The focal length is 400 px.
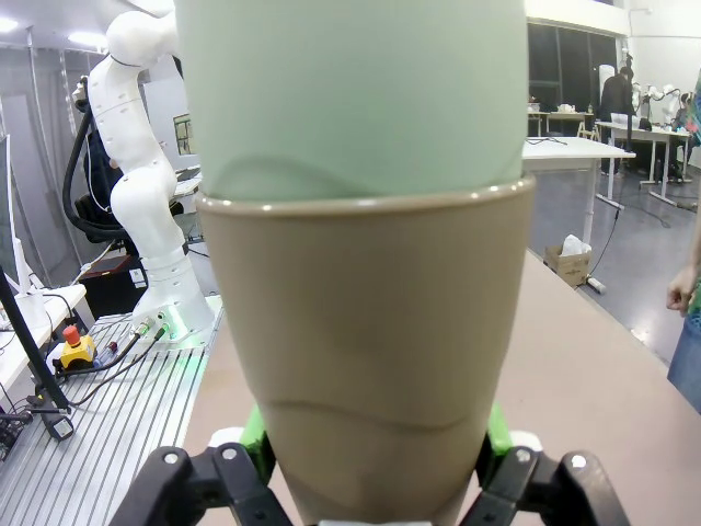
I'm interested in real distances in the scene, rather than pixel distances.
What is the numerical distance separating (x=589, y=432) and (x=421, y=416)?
1.251ft

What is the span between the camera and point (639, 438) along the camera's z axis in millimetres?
312

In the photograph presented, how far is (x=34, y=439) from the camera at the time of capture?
0.56 m

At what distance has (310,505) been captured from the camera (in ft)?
0.34

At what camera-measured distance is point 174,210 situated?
102.94 inches

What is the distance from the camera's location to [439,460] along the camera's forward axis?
87 millimetres

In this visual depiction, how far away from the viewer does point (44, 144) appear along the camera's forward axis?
3.25 meters

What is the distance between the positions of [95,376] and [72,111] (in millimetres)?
4819

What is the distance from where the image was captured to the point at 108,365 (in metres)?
0.75

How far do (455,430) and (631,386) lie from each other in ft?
1.47

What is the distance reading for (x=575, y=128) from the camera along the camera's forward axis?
605.9 centimetres

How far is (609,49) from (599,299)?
5.98 meters

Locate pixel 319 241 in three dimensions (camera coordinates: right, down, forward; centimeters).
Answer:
(-0.5, -0.5, 6.1)

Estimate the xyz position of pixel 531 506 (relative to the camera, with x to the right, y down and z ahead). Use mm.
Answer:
(49, 63, 85)

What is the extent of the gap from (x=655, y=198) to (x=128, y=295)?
5.43 metres

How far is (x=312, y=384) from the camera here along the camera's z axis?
0.08 metres

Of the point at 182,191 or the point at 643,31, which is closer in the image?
the point at 182,191

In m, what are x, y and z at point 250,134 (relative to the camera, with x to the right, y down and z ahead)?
(-0.017, -0.023, 0.060)

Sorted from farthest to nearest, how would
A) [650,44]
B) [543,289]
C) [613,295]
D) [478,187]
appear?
[650,44]
[613,295]
[543,289]
[478,187]

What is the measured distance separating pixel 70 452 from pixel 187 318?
407 mm

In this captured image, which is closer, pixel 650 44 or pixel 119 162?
pixel 119 162

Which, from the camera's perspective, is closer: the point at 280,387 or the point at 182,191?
the point at 280,387

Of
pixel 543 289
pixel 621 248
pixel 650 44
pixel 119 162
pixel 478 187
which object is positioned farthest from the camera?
pixel 650 44
